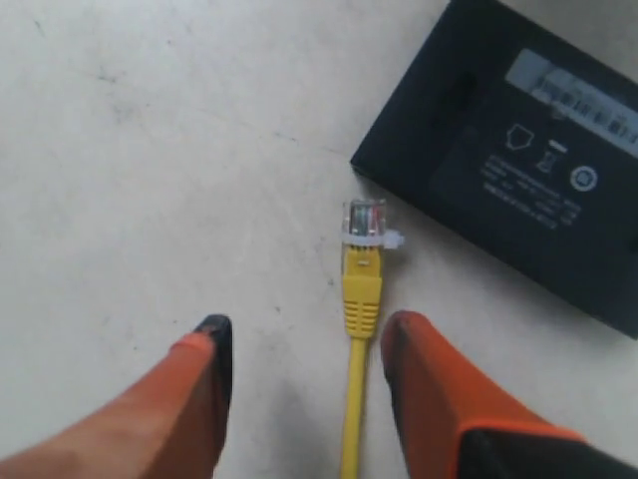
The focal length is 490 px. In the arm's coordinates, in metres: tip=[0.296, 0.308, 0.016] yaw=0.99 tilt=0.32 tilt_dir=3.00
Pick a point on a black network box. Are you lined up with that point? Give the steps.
Black network box: at (505, 132)
Spot straight below the gripper: (327, 318)
Gap right in the picture ≈ 0.044 m
Gap up in the picture ≈ 0.054 m
Picture right, in the arm's axes = (cos(yaw), sin(yaw)) = (cos(0.99), sin(0.99)) = (0.549, 0.836)
Picture up, in the arm's axes = (-sin(yaw), cos(yaw)) = (-0.836, 0.549)
Move = gap right · picture right + gap up · picture up = 0.044 · (0.549, 0.836) + 0.054 · (-0.836, 0.549) = (-0.021, 0.066) m
Goal = tip + move = (0.296, 0.308) + (-0.021, 0.066) = (0.275, 0.374) m
Distance to move = √((-0.021)² + 0.066²) = 0.069 m
Lined up (within 0.02 m)? 0.069 ≥ 0.02, so no
